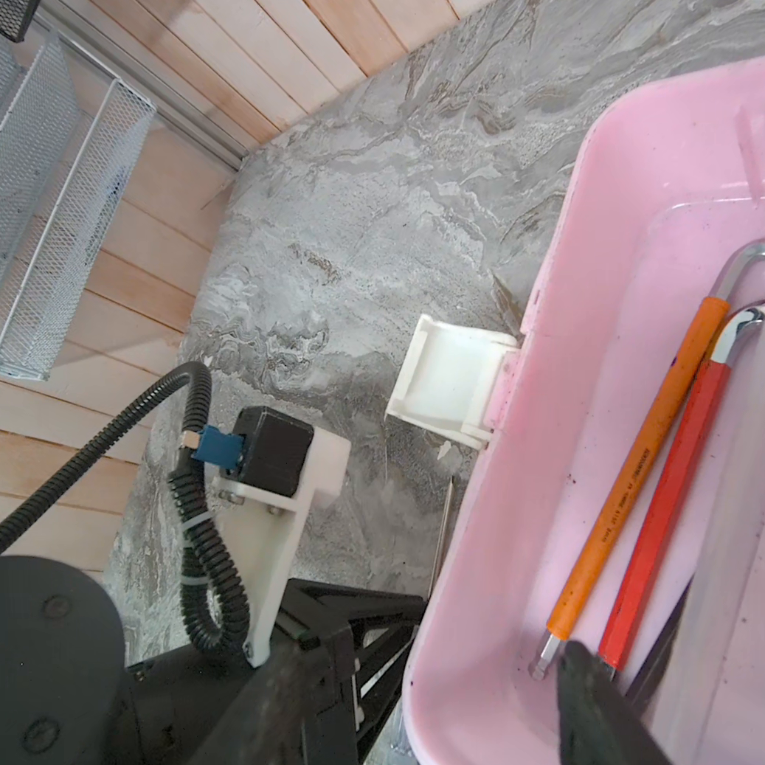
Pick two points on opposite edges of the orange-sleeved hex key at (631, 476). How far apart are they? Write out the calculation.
True size ≈ 19.0 cm
Edges: (546, 629), (764, 239)
Apparent size = √((764 − 546)² + (629 − 239)²) = 447 px
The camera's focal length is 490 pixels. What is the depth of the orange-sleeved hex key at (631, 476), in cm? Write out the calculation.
Distance from the camera = focal length × true size ÷ apparent size = 490 × 19.0 ÷ 447 = 20.8 cm
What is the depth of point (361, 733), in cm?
21.2
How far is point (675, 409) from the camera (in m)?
0.219
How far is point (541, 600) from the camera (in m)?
0.238
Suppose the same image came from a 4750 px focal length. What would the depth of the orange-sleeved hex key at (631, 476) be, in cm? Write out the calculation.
Distance from the camera = focal length × true size ÷ apparent size = 4750 × 19.0 ÷ 447 = 201.9 cm
